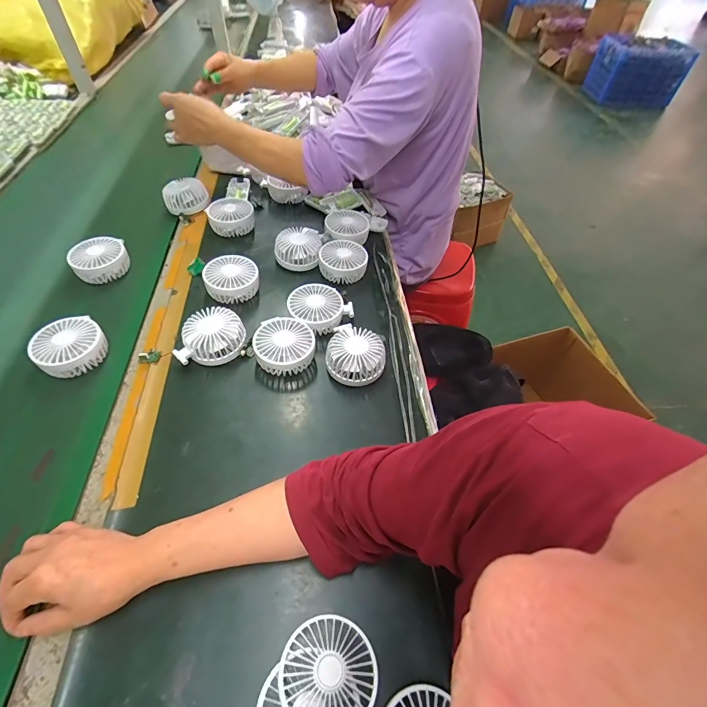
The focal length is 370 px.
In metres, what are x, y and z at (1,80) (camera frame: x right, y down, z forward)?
(-1.110, -0.862, 1.180)

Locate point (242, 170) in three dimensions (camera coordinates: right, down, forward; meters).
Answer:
(-0.261, -0.430, 0.880)

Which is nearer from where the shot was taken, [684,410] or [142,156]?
[142,156]

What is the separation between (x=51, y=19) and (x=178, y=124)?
0.87 meters

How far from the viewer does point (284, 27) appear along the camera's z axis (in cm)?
166.1

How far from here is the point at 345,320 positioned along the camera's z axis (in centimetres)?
63.4

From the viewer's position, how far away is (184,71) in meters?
1.41

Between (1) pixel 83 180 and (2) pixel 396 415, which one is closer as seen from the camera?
(2) pixel 396 415

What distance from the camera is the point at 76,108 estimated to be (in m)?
1.13

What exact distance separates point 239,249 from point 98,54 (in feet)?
4.10

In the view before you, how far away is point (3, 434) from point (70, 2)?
1.75 m

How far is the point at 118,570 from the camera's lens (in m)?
0.35

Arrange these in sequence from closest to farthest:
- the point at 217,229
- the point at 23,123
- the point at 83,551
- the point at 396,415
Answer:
1. the point at 83,551
2. the point at 396,415
3. the point at 217,229
4. the point at 23,123

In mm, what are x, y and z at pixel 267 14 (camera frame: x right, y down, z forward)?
(-381, -1500, 1653)

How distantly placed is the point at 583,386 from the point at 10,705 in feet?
4.16

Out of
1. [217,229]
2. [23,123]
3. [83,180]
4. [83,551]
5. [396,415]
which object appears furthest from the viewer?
[23,123]

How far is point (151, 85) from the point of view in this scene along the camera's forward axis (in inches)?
51.44

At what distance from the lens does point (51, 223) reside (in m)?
0.75

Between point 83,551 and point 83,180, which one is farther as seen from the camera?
point 83,180

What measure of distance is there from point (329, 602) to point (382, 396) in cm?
25.9

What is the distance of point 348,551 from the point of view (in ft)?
1.24

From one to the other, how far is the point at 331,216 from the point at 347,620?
679 millimetres

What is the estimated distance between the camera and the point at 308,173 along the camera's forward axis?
2.072ft
